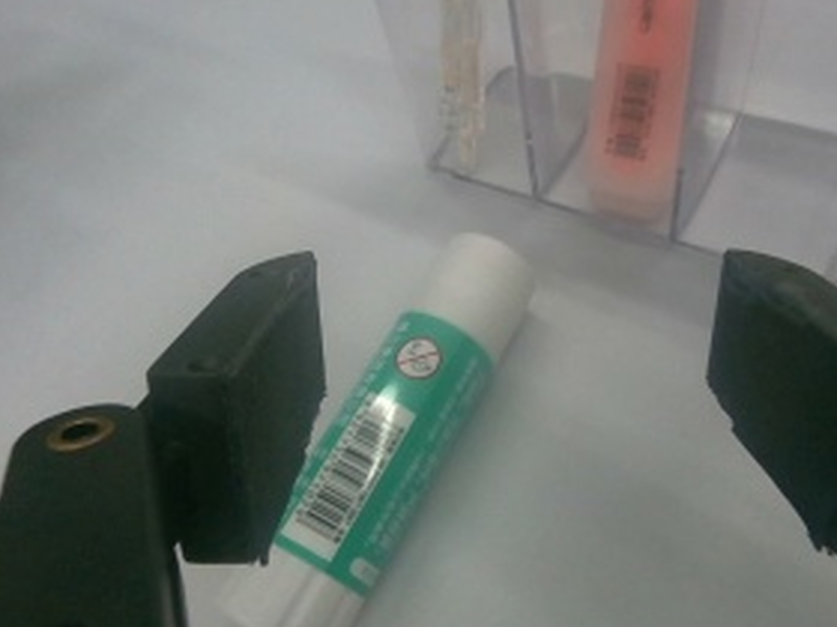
If the glue stick at pixel x=294, y=601 had been mistakenly moved to exactly where the highlighter at pixel x=650, y=144 is, which way would it need to go back in the image, right or left?
Left.
Would nudging the green label at pixel x=381, y=449 leftward in the camera's view give it more room from the highlighter at pixel x=650, y=144?
Yes.
